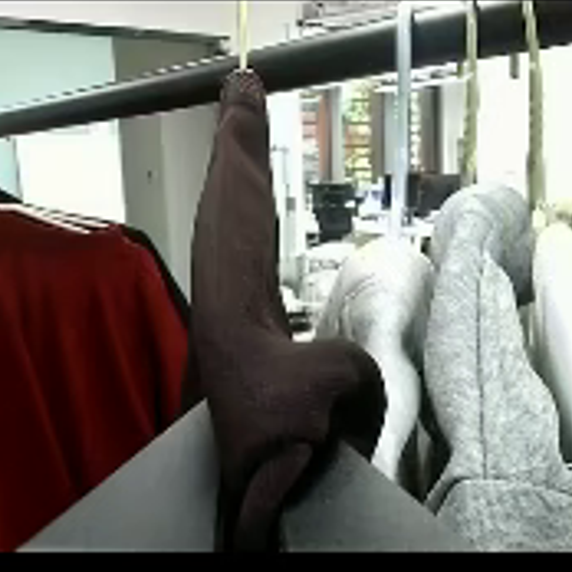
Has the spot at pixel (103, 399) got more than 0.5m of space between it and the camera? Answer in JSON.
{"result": true}
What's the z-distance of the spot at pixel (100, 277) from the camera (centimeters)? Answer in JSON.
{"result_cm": 100.0}
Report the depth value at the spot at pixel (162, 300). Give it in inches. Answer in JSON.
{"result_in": 42.3}
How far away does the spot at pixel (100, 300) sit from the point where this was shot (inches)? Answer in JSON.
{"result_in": 39.1}
